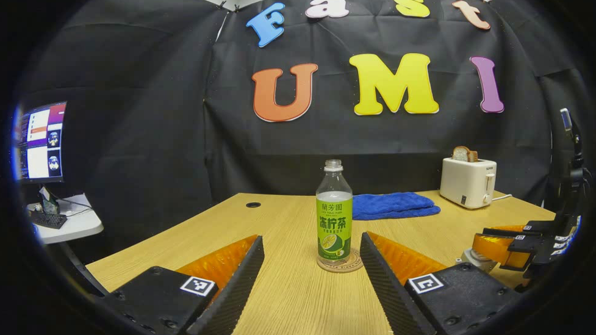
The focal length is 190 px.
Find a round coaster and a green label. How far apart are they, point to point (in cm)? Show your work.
Round coaster: at (354, 264), depth ≈ 26.8 cm
Green label: at (332, 210), depth ≈ 26.7 cm
Offset across the image ≈ 11.8 cm
Depth offset = 26.8 − 26.7 = 0.1 cm
Total distance = √(offset across the image² + depth offset²) = √(11.8² + 0.1²) = 11.8 cm
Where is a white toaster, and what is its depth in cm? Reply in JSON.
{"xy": [468, 177], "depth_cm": 40.8}
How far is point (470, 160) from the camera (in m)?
0.450
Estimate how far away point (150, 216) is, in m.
0.539
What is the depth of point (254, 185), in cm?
78.2
